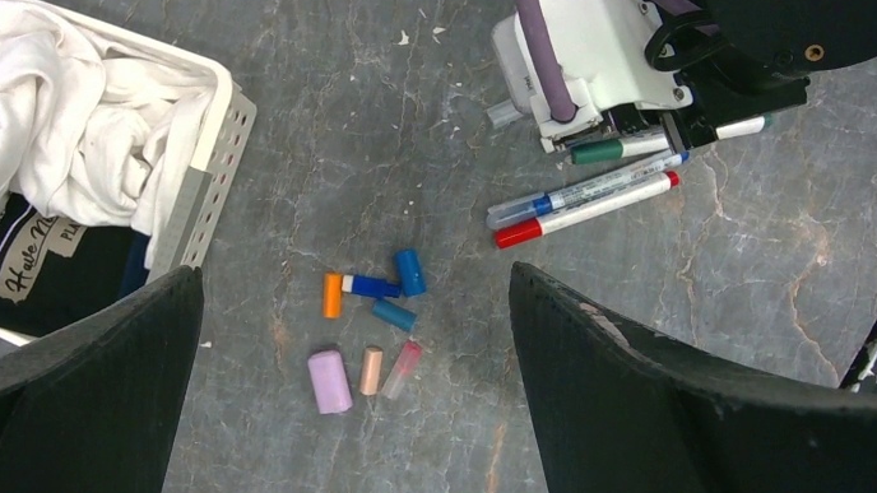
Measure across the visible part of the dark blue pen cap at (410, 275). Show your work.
Physical span ~ 3.1 cm
Edge pixels: (403, 250), (416, 294)
Apparent span = sqrt((416 - 403)**2 + (294 - 250)**2) = 46 px
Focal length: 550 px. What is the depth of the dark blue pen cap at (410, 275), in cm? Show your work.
Distance = focal length * physical span / apparent span = 550 * 3.1 / 46 = 37.1 cm
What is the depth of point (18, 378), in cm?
7.5
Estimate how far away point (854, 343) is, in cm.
34.0
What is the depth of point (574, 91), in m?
0.193
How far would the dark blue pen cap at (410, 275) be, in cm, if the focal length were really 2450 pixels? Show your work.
Distance = focal length * physical span / apparent span = 2450 * 3.1 / 46 = 165.1 cm
